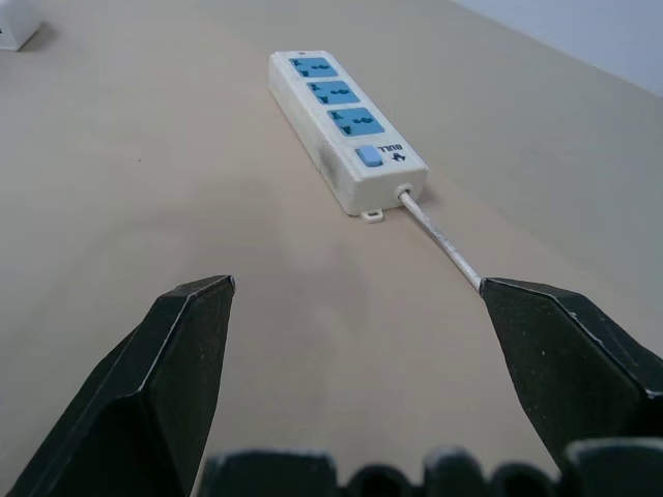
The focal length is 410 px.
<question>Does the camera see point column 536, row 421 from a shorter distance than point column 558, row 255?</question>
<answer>yes</answer>
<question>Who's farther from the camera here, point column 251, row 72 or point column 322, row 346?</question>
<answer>point column 251, row 72</answer>
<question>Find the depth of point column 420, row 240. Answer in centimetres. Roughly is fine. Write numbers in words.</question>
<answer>twenty-five centimetres</answer>
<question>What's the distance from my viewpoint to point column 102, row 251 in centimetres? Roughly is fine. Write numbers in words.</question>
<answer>twenty-one centimetres</answer>
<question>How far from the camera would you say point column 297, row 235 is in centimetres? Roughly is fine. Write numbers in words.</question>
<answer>twenty-four centimetres</answer>
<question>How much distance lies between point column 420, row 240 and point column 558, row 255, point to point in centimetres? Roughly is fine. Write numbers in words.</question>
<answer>nine centimetres</answer>
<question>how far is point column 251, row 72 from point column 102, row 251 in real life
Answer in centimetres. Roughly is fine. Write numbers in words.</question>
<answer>twenty-two centimetres</answer>
